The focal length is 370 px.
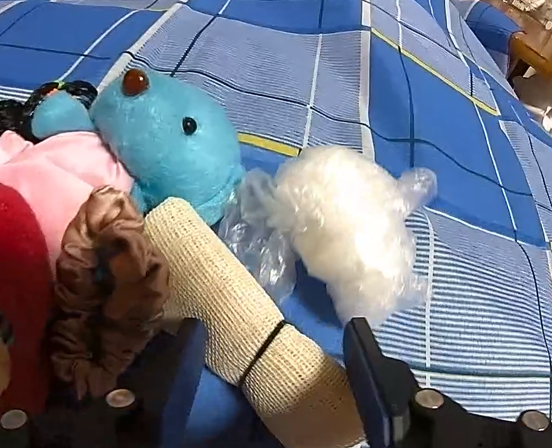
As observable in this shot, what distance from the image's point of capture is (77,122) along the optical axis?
5.33 inches

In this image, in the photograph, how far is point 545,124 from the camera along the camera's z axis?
26.08 inches

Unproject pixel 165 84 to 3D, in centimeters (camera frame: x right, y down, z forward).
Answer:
(-4.1, -5.2, 12.8)

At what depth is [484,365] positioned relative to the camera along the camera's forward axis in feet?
0.549

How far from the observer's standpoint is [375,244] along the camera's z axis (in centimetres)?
13.1

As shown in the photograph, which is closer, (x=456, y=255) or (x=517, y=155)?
(x=456, y=255)

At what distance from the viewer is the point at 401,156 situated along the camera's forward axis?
0.786 ft

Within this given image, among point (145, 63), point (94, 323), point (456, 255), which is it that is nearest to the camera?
point (94, 323)

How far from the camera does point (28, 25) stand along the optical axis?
230mm

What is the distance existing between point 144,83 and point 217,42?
174 mm

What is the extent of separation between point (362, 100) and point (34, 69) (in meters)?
0.240

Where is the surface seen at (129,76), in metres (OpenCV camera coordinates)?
(-0.050, -0.051, 0.114)

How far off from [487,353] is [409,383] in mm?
125

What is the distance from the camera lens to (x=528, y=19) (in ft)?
2.767

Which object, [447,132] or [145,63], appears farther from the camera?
[447,132]

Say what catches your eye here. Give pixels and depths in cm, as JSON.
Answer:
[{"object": "blue plush toy", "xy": [167, 139], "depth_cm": 13.0}, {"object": "brown scrunchie", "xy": [107, 284], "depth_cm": 10.2}, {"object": "beige bandage roll", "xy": [240, 320], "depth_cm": 11.3}, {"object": "plastic bag", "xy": [348, 224], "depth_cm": 12.9}]

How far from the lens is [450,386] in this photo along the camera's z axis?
157mm

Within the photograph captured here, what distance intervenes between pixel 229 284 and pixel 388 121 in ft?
0.621
